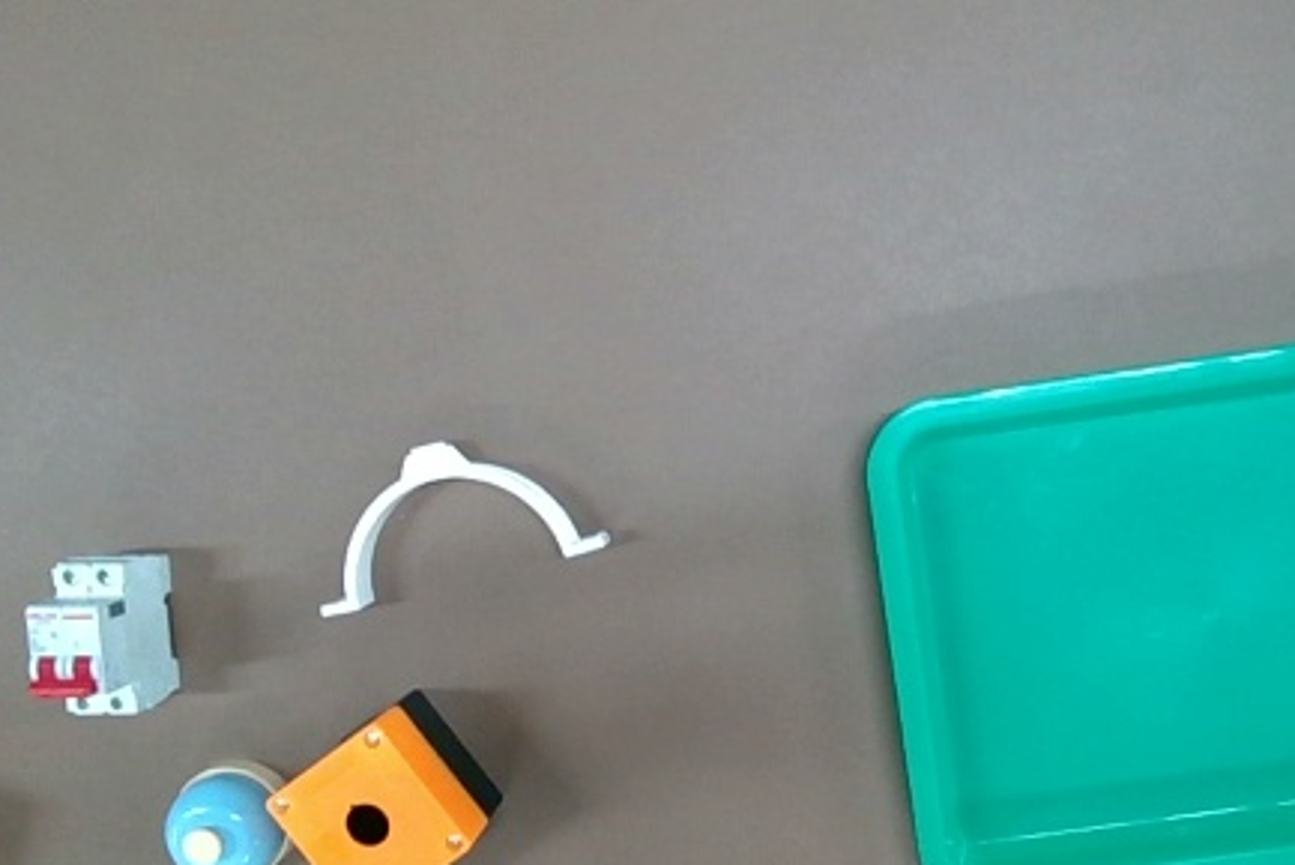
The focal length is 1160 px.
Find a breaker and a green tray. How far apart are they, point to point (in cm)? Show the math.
Breaker: pixel (103, 633), depth ~ 54.4 cm
Green tray: pixel (1233, 612), depth ~ 59.0 cm
Difference across the image ~ 55.2 cm
Depth difference = 59.0 - 54.4 = 4.6 cm
Straight-line distance = sqrt(difference across the image**2 + depth difference**2) = sqrt(55.2**2 + 4.6**2) = 55.4 cm
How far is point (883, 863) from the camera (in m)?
0.616
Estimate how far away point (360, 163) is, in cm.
57.2
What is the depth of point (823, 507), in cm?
59.0
